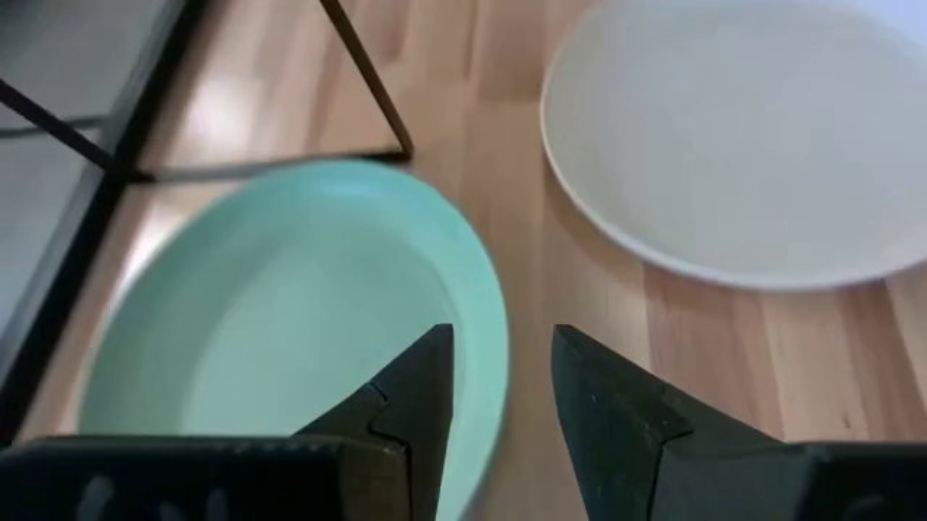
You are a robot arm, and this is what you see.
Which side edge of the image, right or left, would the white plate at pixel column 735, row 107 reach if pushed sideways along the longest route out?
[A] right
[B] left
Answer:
[B] left
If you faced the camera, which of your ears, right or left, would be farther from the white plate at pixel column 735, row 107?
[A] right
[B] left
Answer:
[A] right
